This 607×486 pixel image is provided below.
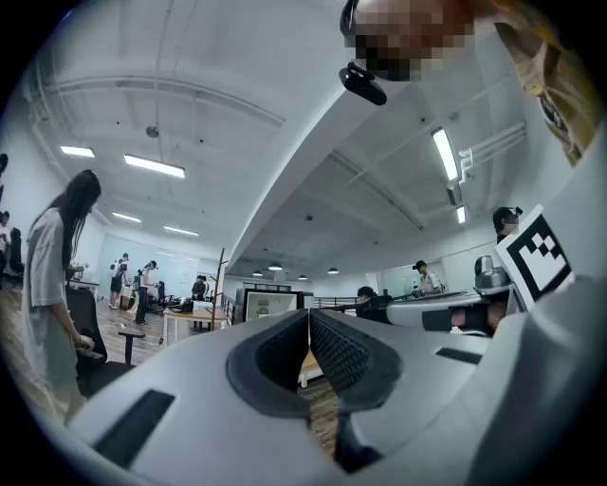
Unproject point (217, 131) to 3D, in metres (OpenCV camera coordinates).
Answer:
(-1.446, -1.816, 1.793)

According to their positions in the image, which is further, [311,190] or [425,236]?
[425,236]

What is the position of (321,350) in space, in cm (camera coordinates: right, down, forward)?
(1.1, 7.6, 8.5)

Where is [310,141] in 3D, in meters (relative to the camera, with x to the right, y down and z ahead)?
(0.034, -0.652, 0.825)

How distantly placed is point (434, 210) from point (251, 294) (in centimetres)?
520.9

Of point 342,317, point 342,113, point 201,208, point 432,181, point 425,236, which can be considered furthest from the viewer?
point 425,236

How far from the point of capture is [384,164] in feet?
7.422

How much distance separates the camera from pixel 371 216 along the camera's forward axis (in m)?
4.123

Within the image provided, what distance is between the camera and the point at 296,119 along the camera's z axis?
160.5 cm

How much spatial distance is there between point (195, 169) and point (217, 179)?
1.772 ft

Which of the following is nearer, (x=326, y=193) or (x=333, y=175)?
(x=333, y=175)

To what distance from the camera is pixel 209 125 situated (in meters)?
1.660

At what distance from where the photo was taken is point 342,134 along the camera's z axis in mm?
763

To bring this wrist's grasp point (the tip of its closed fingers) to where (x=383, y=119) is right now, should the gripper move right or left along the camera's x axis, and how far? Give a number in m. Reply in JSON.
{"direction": "right", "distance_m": 1.107}

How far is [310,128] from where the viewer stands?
2.506 feet

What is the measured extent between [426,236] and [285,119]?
5.651 m

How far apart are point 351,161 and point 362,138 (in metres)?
0.459

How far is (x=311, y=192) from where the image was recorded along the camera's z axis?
3.179 m

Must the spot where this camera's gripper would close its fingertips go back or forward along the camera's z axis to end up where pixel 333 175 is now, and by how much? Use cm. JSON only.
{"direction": "forward", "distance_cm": 259.6}

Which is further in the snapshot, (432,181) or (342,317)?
(432,181)

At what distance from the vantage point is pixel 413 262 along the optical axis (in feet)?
14.752

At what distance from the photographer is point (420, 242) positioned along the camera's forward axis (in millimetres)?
4449

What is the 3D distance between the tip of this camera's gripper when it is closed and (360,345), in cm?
5.5

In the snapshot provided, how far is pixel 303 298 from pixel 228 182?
3197 mm

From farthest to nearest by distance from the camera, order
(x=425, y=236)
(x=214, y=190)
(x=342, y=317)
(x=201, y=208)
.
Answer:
(x=425, y=236) > (x=201, y=208) > (x=214, y=190) > (x=342, y=317)

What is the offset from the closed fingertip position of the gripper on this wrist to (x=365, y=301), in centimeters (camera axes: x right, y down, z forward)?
(86.7, 82.0, 179.3)

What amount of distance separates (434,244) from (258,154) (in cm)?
595.5
